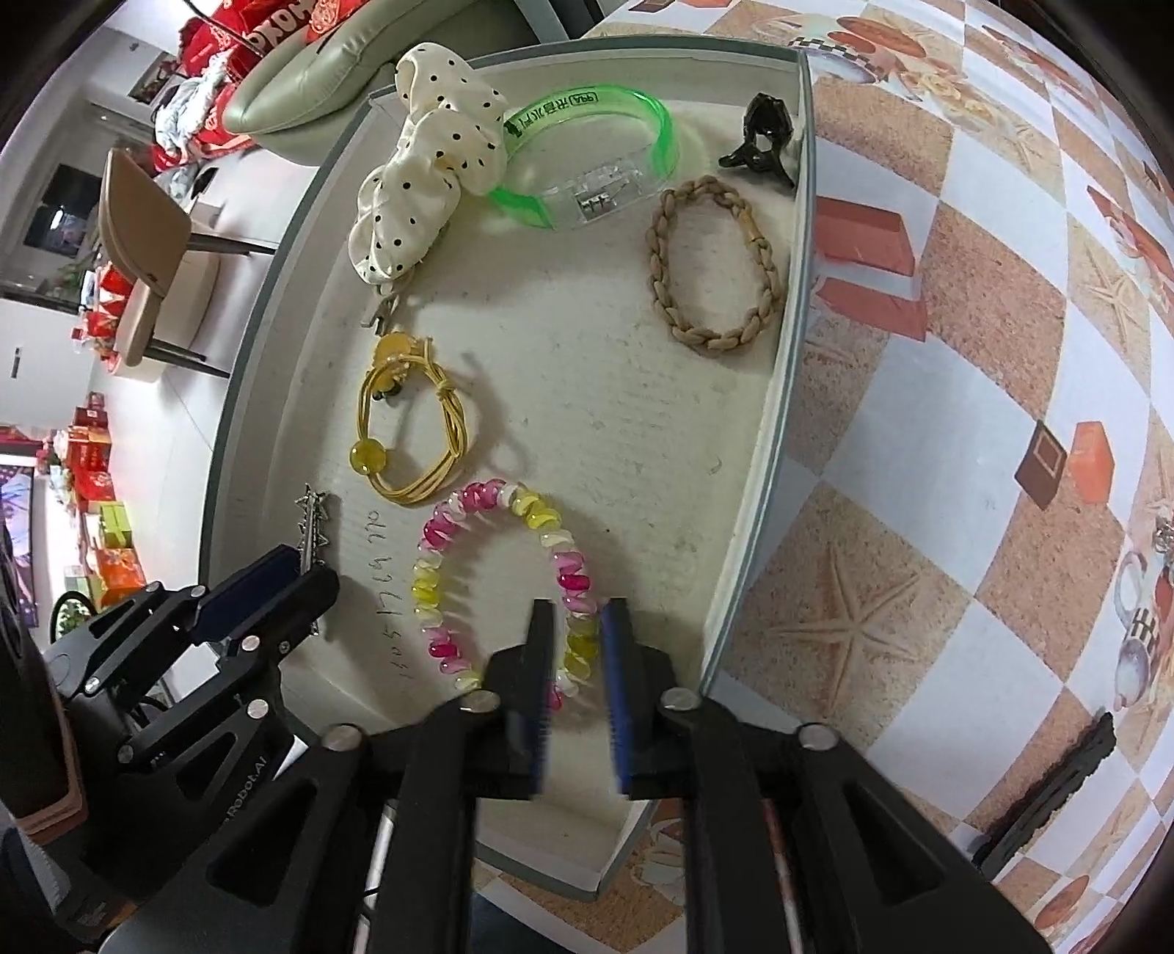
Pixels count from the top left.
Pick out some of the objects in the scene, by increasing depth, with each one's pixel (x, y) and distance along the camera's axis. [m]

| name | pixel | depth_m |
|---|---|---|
| polka dot scrunchie | [450, 142] | 0.106 |
| white shallow box | [660, 457] | 0.126 |
| green plastic bracelet | [585, 197] | 0.128 |
| pink yellow beaded bracelet | [450, 517] | 0.139 |
| yellow hair tie | [395, 352] | 0.149 |
| silver hair clip | [380, 321] | 0.158 |

